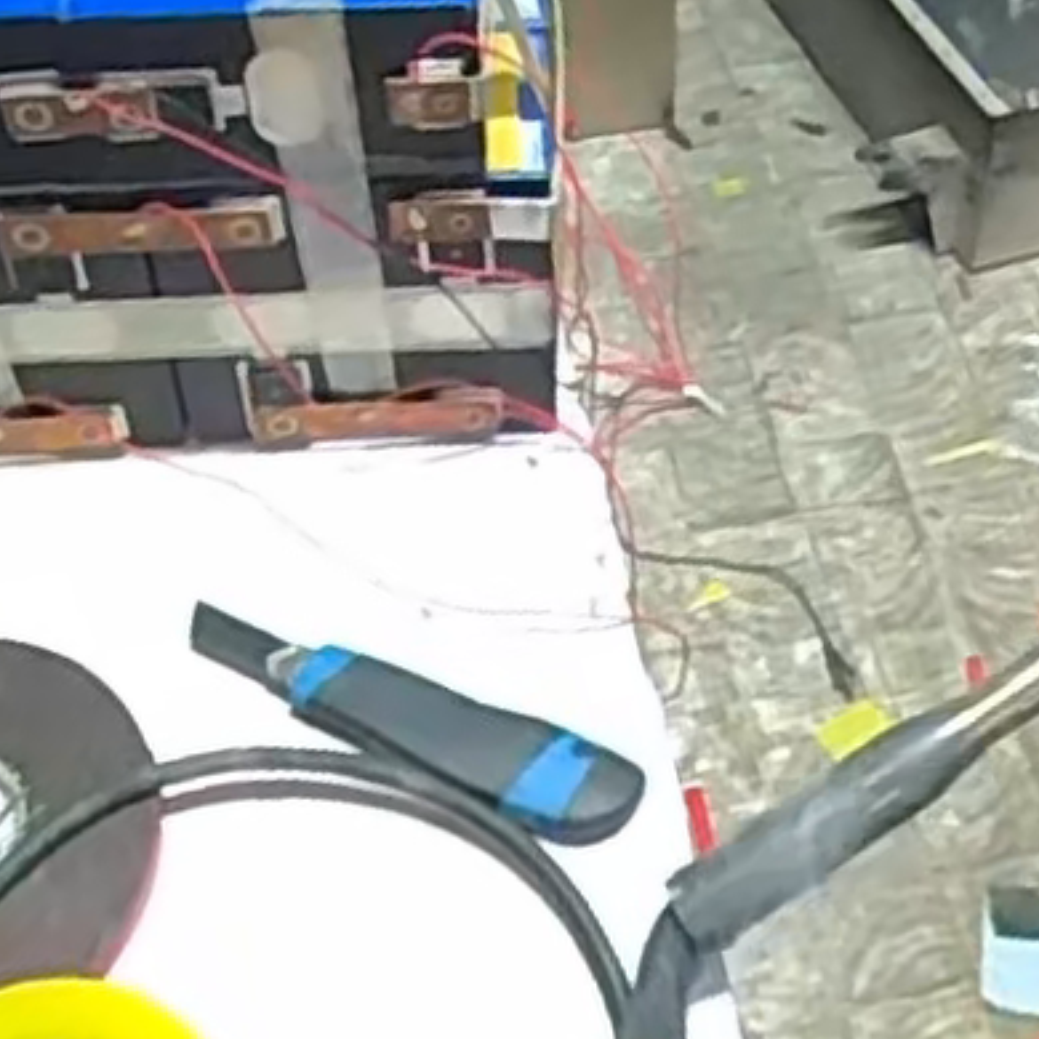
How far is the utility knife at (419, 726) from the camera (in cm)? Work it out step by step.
Opposite edges: (190, 628), (632, 818)
Physical size parallel to the image plane ≈ 18.5 cm
Apparent size = sqrt((632 - 190)^2 + (818 - 628)^2) = 481 px
Focal length ≈ 1720 px
Distance = focal length * physical size / apparent size = 1720 * 18.5 / 481 = 66.2 cm
